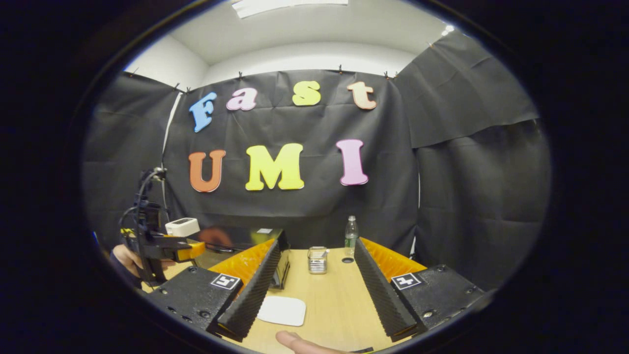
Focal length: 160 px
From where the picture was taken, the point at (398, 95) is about 37 inches away.
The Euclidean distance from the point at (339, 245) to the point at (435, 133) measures 37 inches.
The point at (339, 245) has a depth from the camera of 34 inches.
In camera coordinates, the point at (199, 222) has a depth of 33 inches.
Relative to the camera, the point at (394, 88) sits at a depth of 37 inches.
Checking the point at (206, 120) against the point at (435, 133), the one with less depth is the point at (435, 133).
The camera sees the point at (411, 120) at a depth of 34 inches.
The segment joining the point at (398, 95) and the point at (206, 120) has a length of 60 inches.
